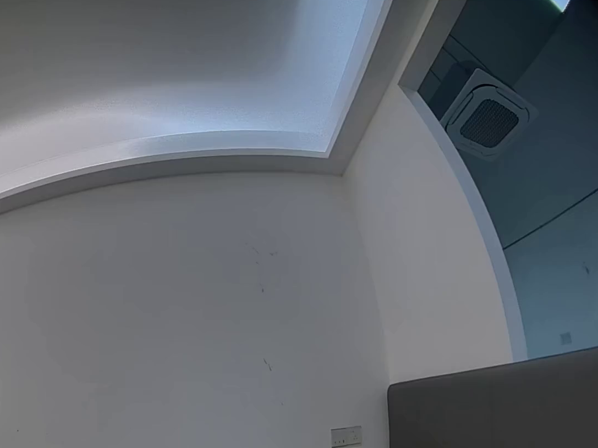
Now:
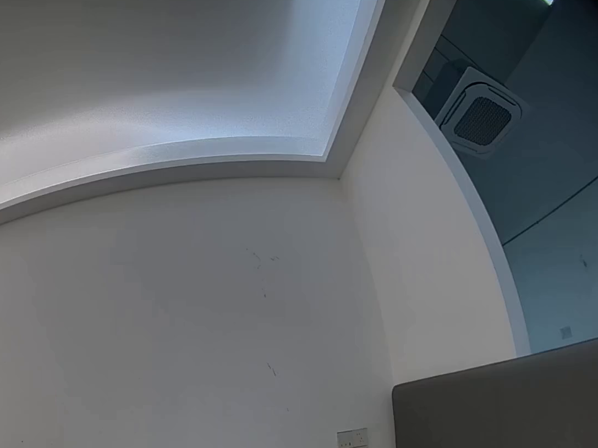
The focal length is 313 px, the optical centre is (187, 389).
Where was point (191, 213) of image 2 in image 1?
[191, 206]
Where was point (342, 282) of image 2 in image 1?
[341, 279]
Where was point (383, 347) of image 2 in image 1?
[380, 346]
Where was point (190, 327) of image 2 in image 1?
[187, 321]
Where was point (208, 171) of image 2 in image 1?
[209, 164]
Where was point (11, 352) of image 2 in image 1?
[8, 342]
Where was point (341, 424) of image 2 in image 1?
[335, 421]
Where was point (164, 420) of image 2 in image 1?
[158, 412]
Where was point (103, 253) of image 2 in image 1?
[102, 244]
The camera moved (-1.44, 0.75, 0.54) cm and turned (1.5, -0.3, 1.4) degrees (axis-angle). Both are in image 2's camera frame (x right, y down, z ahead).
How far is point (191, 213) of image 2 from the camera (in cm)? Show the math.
In image 1: (191, 206)
Lens distortion: too large to triangulate
Estimated depth ~ 164.4 cm
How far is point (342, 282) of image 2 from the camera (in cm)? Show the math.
In image 1: (341, 279)
Lens distortion: too large to triangulate
Estimated depth ~ 153.5 cm
